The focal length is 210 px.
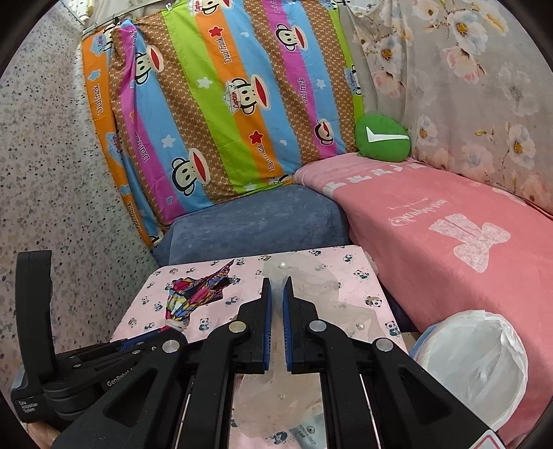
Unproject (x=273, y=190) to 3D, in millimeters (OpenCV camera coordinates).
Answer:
(-26, -224, 1138)

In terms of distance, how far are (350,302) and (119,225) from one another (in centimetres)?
89.7

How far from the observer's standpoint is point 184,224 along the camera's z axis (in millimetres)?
933

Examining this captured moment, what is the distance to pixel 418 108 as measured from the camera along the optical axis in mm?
823

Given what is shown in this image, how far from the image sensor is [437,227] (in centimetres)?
48.0

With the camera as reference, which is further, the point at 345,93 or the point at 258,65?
the point at 345,93

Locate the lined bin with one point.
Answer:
(474, 366)

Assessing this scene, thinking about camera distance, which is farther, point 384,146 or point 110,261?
point 384,146

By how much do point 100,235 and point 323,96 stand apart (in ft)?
4.110

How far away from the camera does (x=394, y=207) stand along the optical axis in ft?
2.022

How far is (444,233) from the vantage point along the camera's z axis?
0.448 m

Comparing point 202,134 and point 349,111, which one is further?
point 349,111

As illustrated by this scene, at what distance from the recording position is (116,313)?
1.912 feet

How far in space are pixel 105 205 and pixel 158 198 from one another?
283 mm

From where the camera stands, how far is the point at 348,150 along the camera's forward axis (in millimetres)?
1205

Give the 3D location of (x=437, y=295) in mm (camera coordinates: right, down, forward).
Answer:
(390, 154, 402)

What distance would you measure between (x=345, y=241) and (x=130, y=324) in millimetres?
859

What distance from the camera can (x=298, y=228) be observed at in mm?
820
